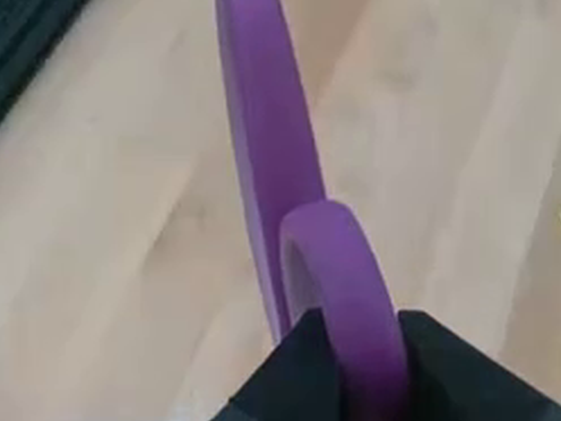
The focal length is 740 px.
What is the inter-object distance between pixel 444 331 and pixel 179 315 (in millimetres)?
289

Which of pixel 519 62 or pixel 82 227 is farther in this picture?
pixel 519 62

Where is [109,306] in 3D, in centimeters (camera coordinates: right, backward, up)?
(-8.7, -37.5, -4.9)

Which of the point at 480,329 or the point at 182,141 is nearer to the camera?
the point at 480,329

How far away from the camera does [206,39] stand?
0.451 meters

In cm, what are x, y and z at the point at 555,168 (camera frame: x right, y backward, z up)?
(16.0, -42.0, 2.4)

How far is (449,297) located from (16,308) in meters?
0.222

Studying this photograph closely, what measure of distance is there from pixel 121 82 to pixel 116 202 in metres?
0.079

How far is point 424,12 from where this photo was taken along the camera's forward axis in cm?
46.7

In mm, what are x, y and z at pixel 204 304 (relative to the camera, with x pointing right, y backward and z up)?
(-39, -378, -48)

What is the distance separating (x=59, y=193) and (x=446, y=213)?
212 mm

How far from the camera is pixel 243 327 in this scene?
1.222 feet

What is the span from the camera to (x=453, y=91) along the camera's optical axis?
17.37 inches

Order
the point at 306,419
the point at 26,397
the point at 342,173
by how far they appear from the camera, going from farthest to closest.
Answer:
the point at 342,173
the point at 26,397
the point at 306,419

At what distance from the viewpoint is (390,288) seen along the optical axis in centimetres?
38.5

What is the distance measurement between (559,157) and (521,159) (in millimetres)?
24

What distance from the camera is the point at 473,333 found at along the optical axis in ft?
1.230

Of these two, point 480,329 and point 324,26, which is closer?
point 480,329

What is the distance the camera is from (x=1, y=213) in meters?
0.395

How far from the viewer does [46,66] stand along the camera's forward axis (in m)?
0.438

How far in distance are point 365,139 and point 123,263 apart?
6.03 inches

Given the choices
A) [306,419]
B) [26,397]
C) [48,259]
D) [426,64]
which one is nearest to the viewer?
[306,419]

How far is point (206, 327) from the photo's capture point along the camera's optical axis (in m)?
0.372
